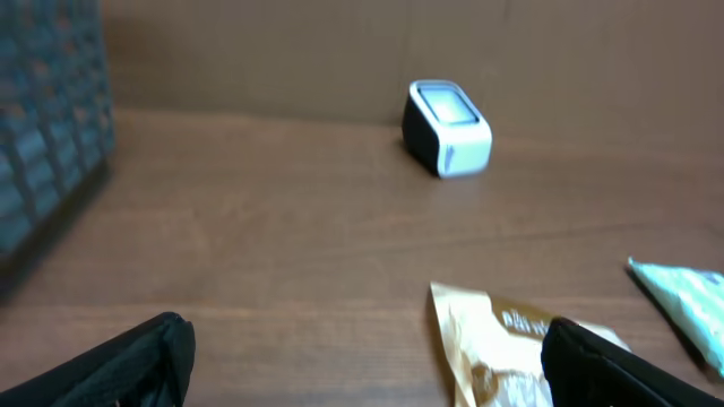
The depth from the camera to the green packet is 32.6 cm.
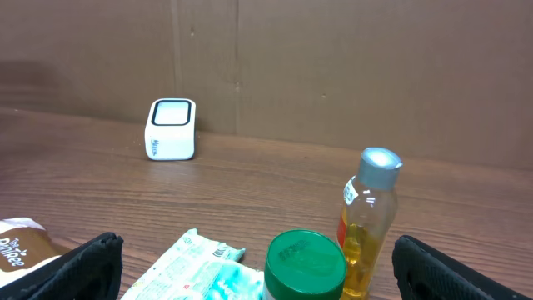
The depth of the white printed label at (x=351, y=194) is 22.9 cm.
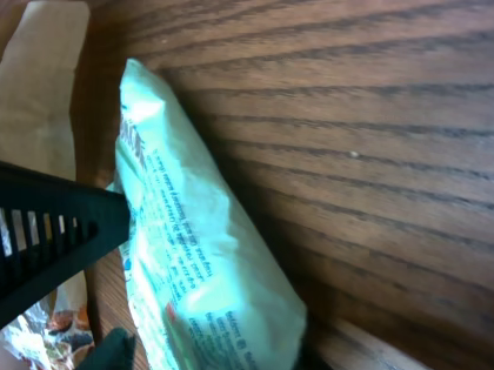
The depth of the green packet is 8.7 cm.
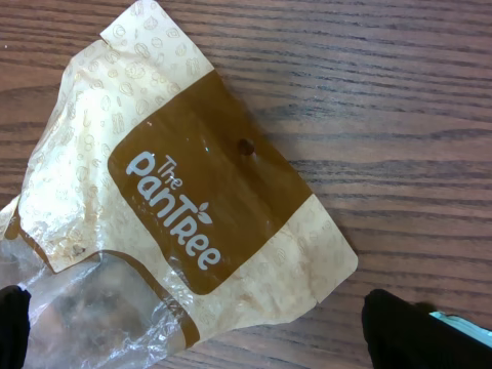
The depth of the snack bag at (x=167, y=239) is 13.5 cm.
